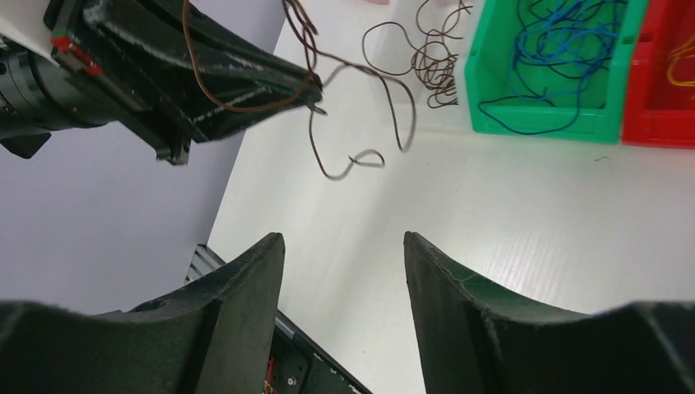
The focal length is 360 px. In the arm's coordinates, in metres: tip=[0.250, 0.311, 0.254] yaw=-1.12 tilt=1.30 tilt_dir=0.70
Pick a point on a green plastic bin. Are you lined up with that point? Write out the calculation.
Green plastic bin: at (529, 116)
Going straight down, the gripper lands at: (522, 279)
Offset right in the picture: about 0.041 m
Offset up in the picture: about 0.132 m
Picture right, in the arm's axes = (cos(yaw), sin(yaw)) = (cos(-1.12), sin(-1.12)) = (0.436, -0.900)
Picture up, in the arm's axes = (-sin(yaw), cos(yaw)) = (0.900, 0.436)
Move = offset right * picture right + offset up * picture up = 0.041 * (0.436, -0.900) + 0.132 * (0.900, 0.436) = (0.137, 0.021) m
New position = tip + move = (0.250, 0.311) + (0.137, 0.021) = (0.387, 0.332) m
Distance to move = sqrt(0.137^2 + 0.021^2) = 0.139 m
Lined up (within 0.02 m)? 0.139 >= 0.02, so no
